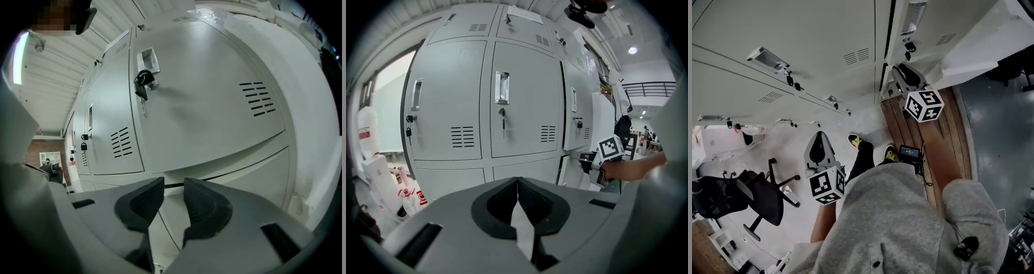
the closed lockers near (x=524, y=114) z distance from camera (centimetres): 25.6
shallower of the point at (x=505, y=109) and the point at (x=522, y=196): point at (x=522, y=196)
spatial distance the closed lockers near (x=524, y=114) to the point at (x=522, y=196) (centimetres): 22.5
range to the point at (x=461, y=200) (centimetres): 5.1
